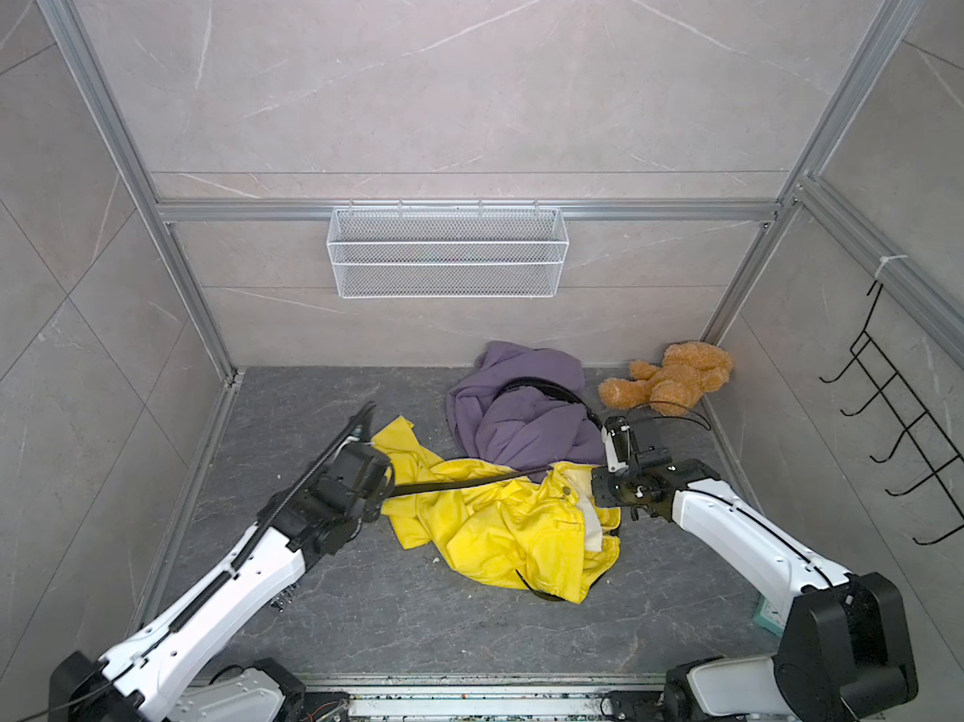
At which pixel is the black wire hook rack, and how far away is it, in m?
(871, 364), 0.786 m
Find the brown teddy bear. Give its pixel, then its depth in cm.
(688, 372), 110.9 cm
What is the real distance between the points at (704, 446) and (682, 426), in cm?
6.4
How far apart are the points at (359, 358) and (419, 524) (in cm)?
50.6
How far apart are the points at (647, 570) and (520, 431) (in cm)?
34.6
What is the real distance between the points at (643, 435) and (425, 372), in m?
0.645
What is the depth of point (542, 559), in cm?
84.3
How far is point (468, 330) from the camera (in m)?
1.179
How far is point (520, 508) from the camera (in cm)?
92.8
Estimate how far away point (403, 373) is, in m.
1.231
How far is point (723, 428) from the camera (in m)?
1.178
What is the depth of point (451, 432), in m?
1.093
